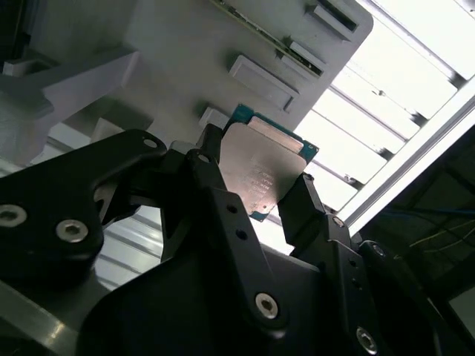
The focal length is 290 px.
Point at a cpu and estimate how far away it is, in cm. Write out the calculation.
Position in the image: (265, 165)
Edge pixels: (222, 138), (291, 187)
Span in the image = √((291 - 222)² + (187 - 138)²) = 85 px
Physical span ≈ 4.2 cm
Distance = focal length · physical span / span in the image = 290 · 4.2 / 85 = 14.3 cm
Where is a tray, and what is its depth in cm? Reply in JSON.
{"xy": [174, 44], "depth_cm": 22.6}
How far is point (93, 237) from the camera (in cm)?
6.2
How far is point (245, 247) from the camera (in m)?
0.074
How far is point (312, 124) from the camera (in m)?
0.262
